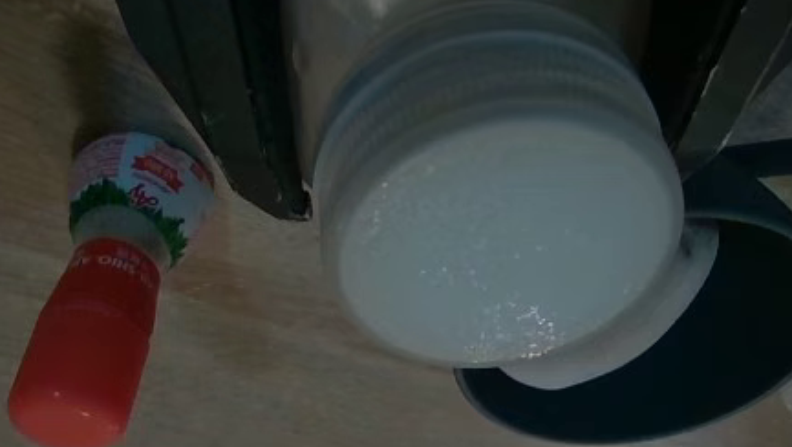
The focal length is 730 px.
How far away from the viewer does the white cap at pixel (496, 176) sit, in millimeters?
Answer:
approx. 65 mm
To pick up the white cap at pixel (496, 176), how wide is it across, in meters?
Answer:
approx. 0.033 m
